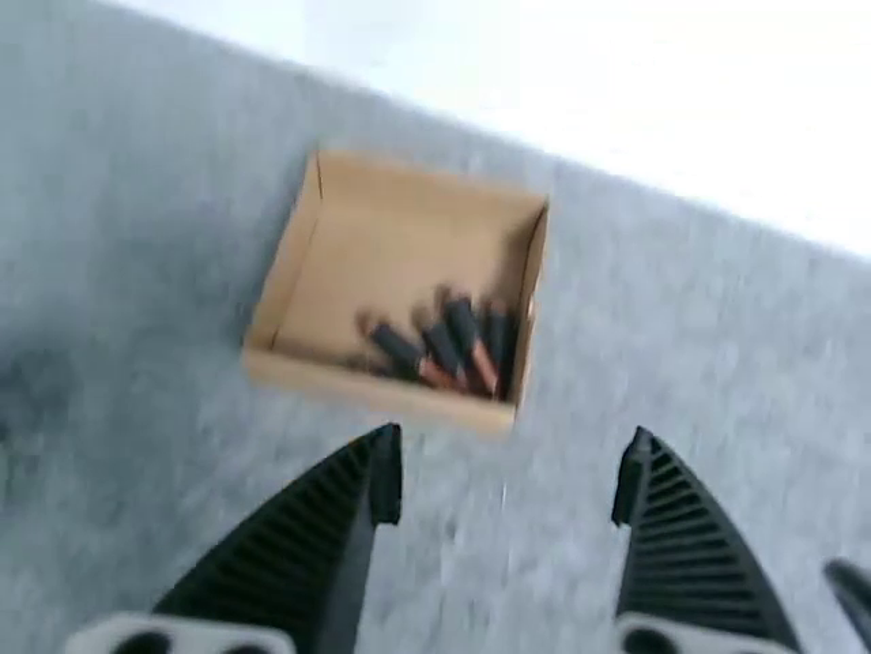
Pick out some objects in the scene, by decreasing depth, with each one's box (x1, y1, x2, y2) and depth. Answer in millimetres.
- cardboard box: [244, 151, 547, 432]; 421 mm
- black and orange marker: [483, 298, 517, 398]; 380 mm
- black and orange marker: [441, 287, 498, 396]; 376 mm
- black and orange marker: [412, 307, 470, 392]; 375 mm
- black and orange marker: [359, 313, 459, 391]; 371 mm

